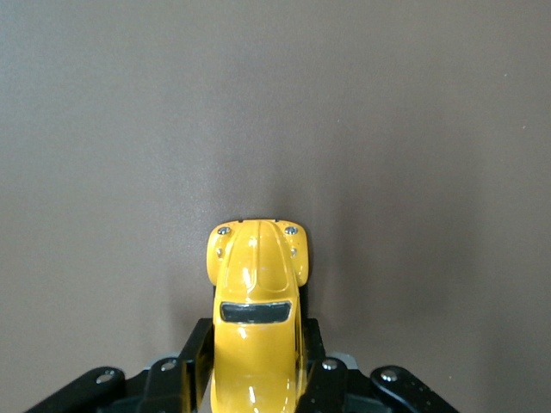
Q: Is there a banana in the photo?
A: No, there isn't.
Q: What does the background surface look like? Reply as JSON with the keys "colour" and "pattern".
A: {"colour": "grey", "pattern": "plain"}
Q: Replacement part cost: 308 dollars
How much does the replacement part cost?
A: 308 dollars
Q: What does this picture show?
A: A shiny yellow toy car is held between the black jaws of a gripper above a plain grey surface.
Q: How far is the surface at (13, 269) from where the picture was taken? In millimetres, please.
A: Approximately 166 mm.
